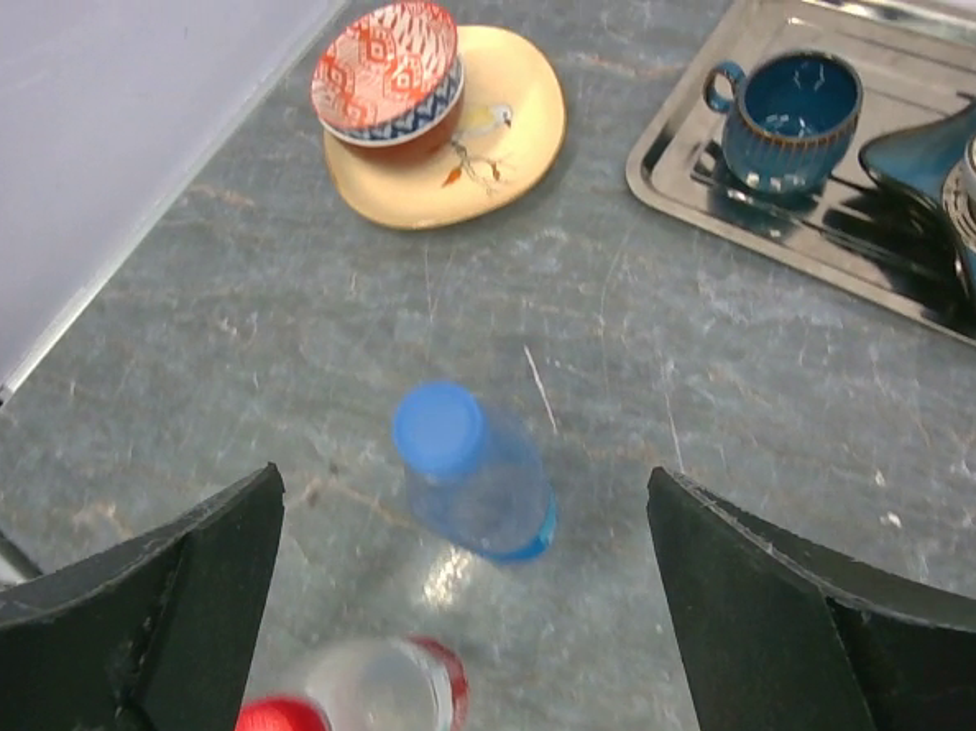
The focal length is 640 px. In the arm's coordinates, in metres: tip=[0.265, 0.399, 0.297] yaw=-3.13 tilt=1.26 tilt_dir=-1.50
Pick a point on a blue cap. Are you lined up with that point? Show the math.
Blue cap: at (437, 422)
Going straight down, the gripper lands at: (548, 595)
Gap right in the image ≈ -0.021 m
Gap up in the image ≈ 0.037 m
Image right, in the arm's axes = (cos(yaw), sin(yaw)) = (cos(-3.13), sin(-3.13)) = (-1.000, -0.012)
Image up, in the arm's axes = (-sin(yaw), cos(yaw)) = (0.012, -1.000)
Move = gap right × image right + gap up × image up = -0.021 × (-1.000, -0.012) + 0.037 × (0.012, -1.000) = (0.021, -0.037) m
Goal = tip + move = (0.265, 0.399) + (0.021, -0.037) = (0.286, 0.362) m
Length of the move = √(0.021² + (-0.037)²) = 0.043 m
Lined up (within 0.02 m)? 0.043 ≥ 0.02, so no
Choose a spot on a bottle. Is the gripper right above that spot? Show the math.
Bottle: at (478, 485)
Going straight down, the gripper lands at: (548, 595)
Gap right in the image ≈ -0.012 m
Gap up in the image ≈ 0.022 m
Image right, in the arm's axes = (cos(yaw), sin(yaw)) = (cos(-3.13), sin(-3.13)) = (-1.000, -0.012)
Image up, in the arm's axes = (-sin(yaw), cos(yaw)) = (0.012, -1.000)
Move = gap right × image right + gap up × image up = -0.012 × (-1.000, -0.012) + 0.022 × (0.012, -1.000) = (0.012, -0.022) m
Goal = tip + move = (0.265, 0.399) + (0.012, -0.022) = (0.277, 0.377) m
Length of the move = √(0.012² + (-0.022)²) = 0.025 m
Lined up (within 0.02 m)? 0.025 ≥ 0.02, so no
